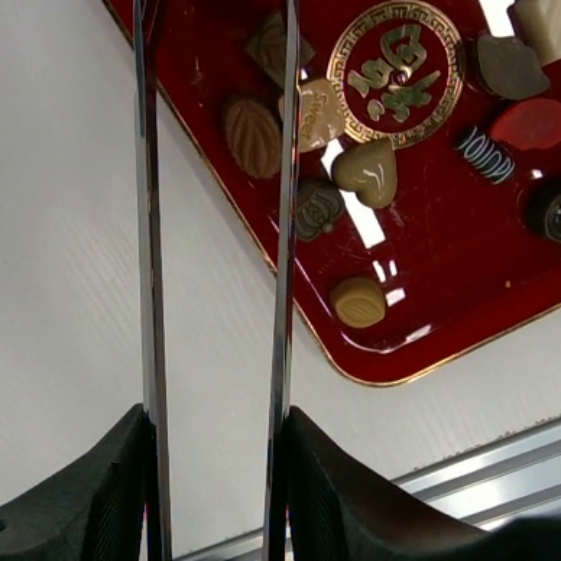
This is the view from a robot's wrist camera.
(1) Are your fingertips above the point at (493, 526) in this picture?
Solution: yes
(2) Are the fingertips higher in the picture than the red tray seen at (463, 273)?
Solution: no
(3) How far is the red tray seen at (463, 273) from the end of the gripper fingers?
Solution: 6.7 in
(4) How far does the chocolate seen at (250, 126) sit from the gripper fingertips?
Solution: 5.2 in
